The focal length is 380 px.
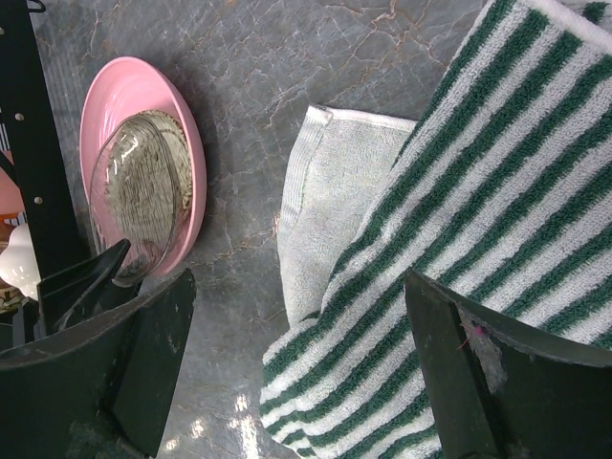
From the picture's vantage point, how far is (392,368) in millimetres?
192

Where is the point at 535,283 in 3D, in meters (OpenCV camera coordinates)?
(0.106, 0.024, 0.170)

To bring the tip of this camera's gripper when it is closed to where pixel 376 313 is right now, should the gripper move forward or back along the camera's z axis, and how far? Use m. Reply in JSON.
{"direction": "forward", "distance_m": 0.050}

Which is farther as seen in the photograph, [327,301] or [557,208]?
[327,301]

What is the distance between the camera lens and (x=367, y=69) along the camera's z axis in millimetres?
218

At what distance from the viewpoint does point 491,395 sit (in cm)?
8.3

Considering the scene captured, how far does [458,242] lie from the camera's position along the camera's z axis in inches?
7.26

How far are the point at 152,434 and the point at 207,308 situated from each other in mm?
252

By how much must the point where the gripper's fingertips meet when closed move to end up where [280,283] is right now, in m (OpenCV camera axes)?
(-0.016, 0.020, 0.142)

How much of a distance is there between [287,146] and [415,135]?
10.4 centimetres

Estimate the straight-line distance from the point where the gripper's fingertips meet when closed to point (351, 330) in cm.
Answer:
6.2

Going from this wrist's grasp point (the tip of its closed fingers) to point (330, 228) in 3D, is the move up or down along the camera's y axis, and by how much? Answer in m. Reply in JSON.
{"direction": "up", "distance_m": 0.022}

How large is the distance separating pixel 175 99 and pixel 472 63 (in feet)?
0.693

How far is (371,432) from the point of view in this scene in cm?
19.8

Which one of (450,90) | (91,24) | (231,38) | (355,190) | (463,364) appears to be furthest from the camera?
(91,24)

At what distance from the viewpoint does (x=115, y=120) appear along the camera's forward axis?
0.378 m

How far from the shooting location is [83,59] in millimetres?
417

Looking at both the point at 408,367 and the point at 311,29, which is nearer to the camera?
the point at 408,367

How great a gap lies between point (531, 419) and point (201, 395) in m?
0.379

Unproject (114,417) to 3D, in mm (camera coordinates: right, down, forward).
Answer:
(-44, 44, 87)

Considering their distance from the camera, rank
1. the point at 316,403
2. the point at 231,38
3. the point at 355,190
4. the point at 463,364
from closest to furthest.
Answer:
the point at 463,364 < the point at 316,403 < the point at 355,190 < the point at 231,38

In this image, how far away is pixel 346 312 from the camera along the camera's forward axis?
0.646ft

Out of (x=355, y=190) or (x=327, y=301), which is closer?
(x=327, y=301)

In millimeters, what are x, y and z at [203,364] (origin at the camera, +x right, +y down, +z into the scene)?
(-102, 136, 376)

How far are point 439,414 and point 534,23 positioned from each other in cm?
15.6

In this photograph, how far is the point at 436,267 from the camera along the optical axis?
0.637 ft

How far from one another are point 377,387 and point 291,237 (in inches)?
4.16
